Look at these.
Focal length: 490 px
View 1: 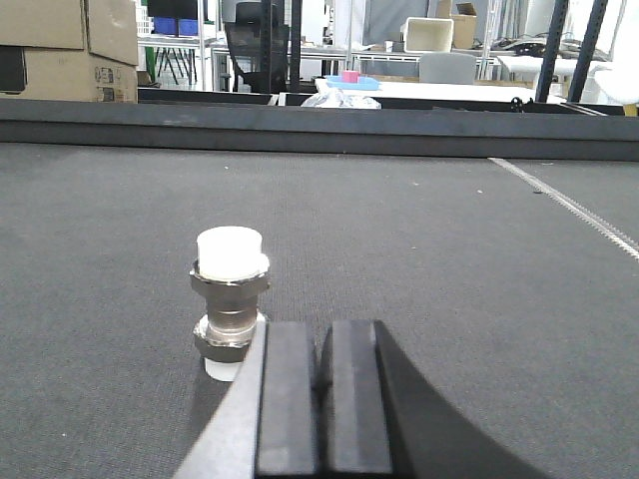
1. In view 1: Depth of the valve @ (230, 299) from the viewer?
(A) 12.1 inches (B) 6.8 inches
A
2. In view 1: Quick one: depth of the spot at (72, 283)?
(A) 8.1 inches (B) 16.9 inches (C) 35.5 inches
B
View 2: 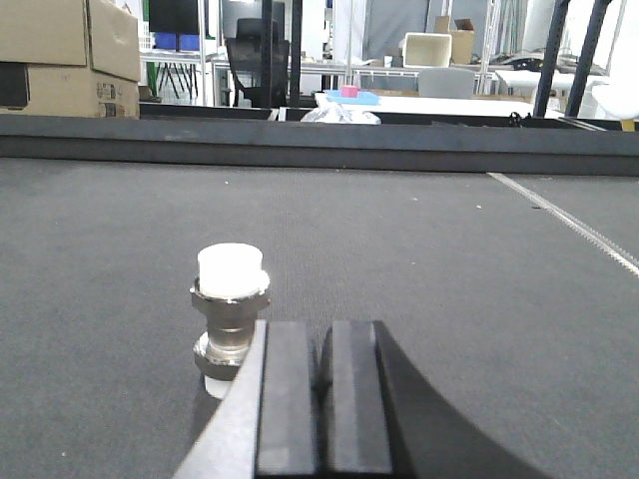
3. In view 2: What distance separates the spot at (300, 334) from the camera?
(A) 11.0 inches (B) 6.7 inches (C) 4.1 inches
C
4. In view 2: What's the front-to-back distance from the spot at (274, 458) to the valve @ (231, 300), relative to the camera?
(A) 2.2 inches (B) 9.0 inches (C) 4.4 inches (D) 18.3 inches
B
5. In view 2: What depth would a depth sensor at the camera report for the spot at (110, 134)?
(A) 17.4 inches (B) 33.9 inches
B
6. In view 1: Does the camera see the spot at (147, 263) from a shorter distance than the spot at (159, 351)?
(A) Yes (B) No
B
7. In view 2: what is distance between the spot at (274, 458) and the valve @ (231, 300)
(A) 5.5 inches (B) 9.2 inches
B
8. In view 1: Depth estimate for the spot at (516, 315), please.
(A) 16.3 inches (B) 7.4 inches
A
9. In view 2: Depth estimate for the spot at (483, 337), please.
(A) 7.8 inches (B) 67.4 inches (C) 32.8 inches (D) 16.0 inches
D
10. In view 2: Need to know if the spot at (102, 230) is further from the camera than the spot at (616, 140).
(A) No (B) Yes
A
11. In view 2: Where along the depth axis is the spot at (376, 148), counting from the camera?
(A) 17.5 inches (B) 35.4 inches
B
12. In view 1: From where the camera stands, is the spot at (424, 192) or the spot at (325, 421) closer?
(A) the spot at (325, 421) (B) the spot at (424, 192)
A
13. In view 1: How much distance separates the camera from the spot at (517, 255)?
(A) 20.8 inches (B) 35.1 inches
A
